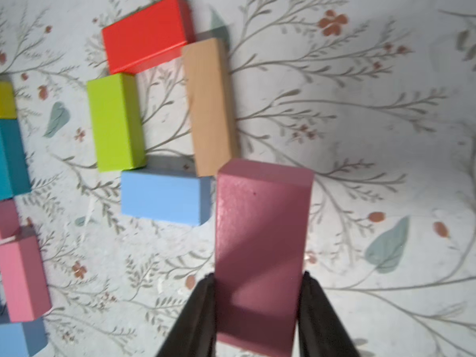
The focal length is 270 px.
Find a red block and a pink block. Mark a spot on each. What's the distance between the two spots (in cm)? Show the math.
Red block: at (143, 40), depth: about 16.8 cm
Pink block: at (263, 192), depth: about 7.9 cm
Gap in the image plane: about 10.4 cm
Depth gap = 16.8 - 7.9 = 8.9 cm
Distance = sqrt(gap in the image plane^2 + depth gap^2) = sqrt(10.4^2 + 8.9^2) = 13.7 cm
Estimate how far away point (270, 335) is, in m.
0.09
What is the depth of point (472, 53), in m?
0.13
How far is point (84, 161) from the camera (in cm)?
20.8
